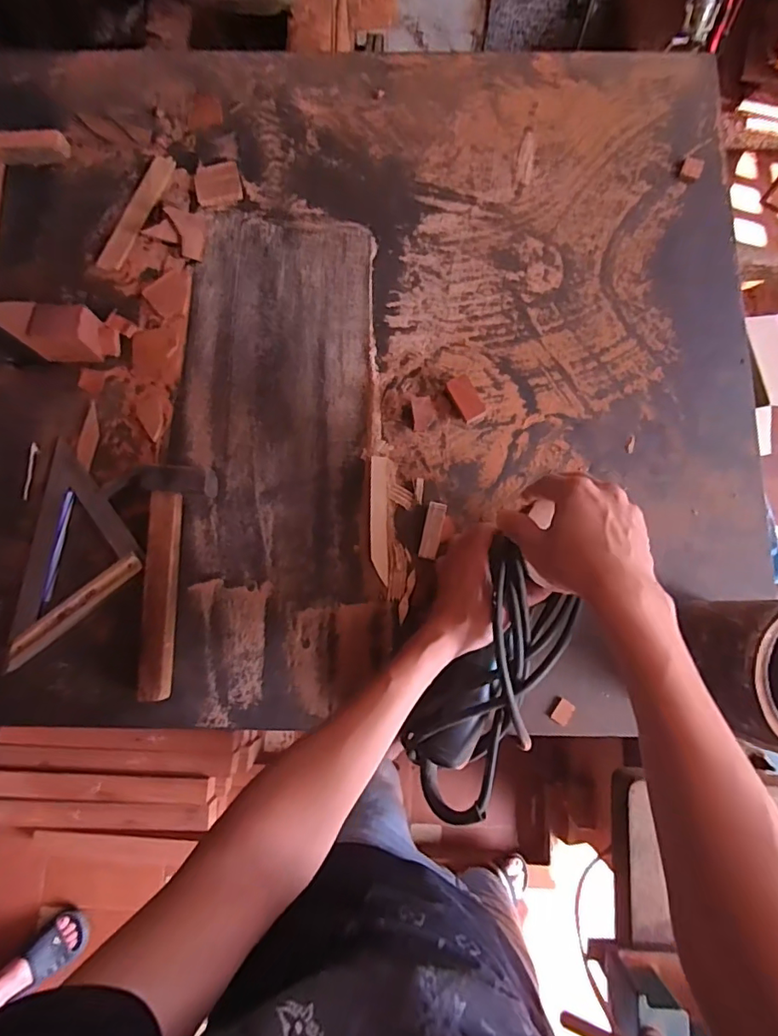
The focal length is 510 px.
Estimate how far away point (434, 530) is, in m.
0.551
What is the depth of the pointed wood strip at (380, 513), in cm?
57.0
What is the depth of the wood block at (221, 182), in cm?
66.1
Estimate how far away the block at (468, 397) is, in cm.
58.8
